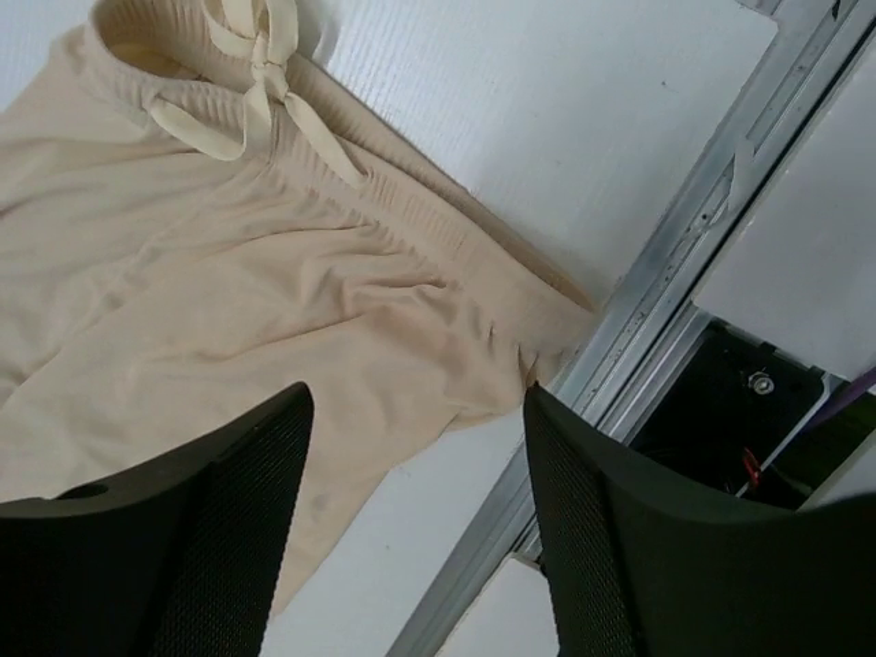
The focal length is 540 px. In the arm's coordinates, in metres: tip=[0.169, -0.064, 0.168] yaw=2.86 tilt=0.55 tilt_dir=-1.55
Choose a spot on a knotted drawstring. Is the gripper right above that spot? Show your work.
Knotted drawstring: pixel (244, 40)
Going straight down, the gripper lands at: (479, 267)
Gap right in the picture: about -0.109 m
Gap up in the picture: about 0.110 m
Picture right, in the arm's axes = (cos(yaw), sin(yaw)) = (cos(2.86), sin(2.86)) = (-0.961, 0.278)
Picture up, in the arm's axes = (-sin(yaw), cos(yaw)) = (-0.278, -0.961)
Move = gap right * picture right + gap up * picture up = -0.109 * (-0.961, 0.278) + 0.110 * (-0.278, -0.961) = (0.074, -0.136) m
Goal = tip + move = (0.169, -0.064) + (0.074, -0.136) = (0.243, -0.200) m
Distance to move = sqrt(0.074^2 + (-0.136)^2) = 0.155 m
Lined up (within 0.02 m)? 0.155 >= 0.02, so no
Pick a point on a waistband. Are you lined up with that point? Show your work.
Waistband: pixel (534, 304)
Going straight down, the gripper lands at: (479, 267)
Gap right in the picture: about 0.031 m
Gap up in the picture: about -0.018 m
Picture right, in the arm's axes = (cos(yaw), sin(yaw)) = (cos(2.86), sin(2.86)) = (-0.961, 0.278)
Picture up, in the arm's axes = (-sin(yaw), cos(yaw)) = (-0.278, -0.961)
Move = gap right * picture right + gap up * picture up = 0.031 * (-0.961, 0.278) + (-0.018) * (-0.278, -0.961) = (-0.025, 0.026) m
Goal = tip + move = (0.169, -0.064) + (-0.025, 0.026) = (0.144, -0.038) m
Distance to move = sqrt((-0.025)^2 + 0.026^2) = 0.036 m
Lined up (within 0.02 m)? 0.036 >= 0.02, so no
